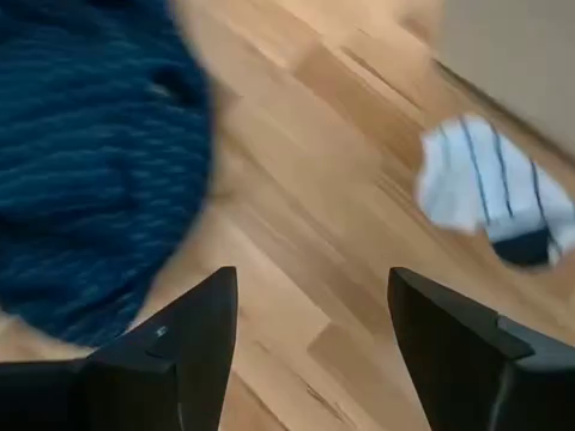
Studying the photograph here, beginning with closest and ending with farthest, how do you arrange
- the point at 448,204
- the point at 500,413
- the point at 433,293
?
the point at 500,413
the point at 433,293
the point at 448,204

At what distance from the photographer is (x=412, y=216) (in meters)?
0.316

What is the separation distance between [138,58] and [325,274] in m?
0.260

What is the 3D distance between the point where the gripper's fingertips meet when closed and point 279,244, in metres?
0.227

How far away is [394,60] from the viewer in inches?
13.16

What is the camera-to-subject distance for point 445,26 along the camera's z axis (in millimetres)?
312

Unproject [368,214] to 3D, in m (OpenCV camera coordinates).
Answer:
(0.067, 0.000, 0.323)

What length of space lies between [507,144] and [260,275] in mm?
218

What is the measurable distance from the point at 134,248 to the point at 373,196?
0.655 feet

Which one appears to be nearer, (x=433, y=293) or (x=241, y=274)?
(x=433, y=293)

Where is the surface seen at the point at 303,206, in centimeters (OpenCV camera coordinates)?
(1.4, -0.8, 33.5)

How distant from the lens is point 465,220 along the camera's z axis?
0.936 feet

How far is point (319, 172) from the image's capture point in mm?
336

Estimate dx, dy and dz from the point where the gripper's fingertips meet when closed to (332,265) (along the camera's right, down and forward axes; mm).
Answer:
(27, 22, 215)

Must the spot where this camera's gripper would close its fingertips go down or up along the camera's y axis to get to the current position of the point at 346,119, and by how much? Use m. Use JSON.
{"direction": "up", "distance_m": 0.102}

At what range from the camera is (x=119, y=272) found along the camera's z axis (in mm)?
316

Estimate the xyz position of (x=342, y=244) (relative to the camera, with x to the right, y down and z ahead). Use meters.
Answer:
(0.045, 0.024, 0.325)

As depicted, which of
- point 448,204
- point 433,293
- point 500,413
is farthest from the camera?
point 448,204

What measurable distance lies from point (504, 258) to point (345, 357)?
0.146 m

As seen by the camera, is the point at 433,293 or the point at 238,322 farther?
the point at 238,322

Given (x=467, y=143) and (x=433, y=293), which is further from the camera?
(x=467, y=143)

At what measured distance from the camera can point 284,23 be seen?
360 mm

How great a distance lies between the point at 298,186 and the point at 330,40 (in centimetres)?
13.6

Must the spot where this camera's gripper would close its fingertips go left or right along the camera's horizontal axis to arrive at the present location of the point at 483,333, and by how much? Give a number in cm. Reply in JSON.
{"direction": "right", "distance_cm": 2.5}

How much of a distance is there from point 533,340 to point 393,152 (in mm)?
272

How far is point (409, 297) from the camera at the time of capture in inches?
3.66

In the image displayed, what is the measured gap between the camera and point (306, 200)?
0.335 m
